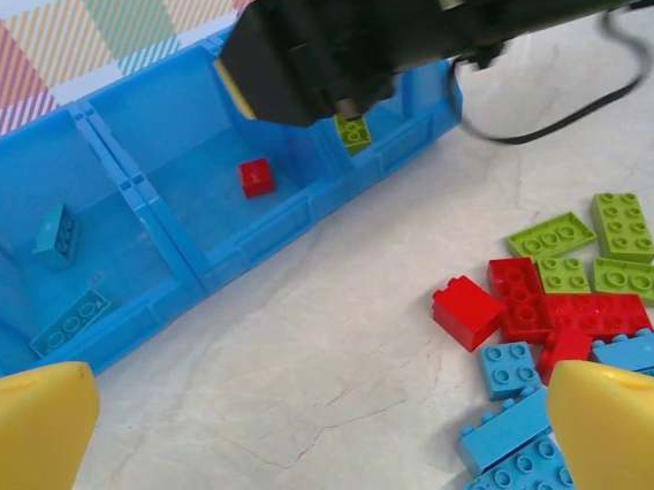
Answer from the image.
Input: If someone wants the gripper to touch the blue brick at (507, 364), which way, left or right, should they move it in the camera's view?
Output: right
Input: Holding the blue brick at (507, 364) still, which way must the gripper be shifted, left or right as the camera sees it, to end up at the blue brick at (507, 364)?
Output: right
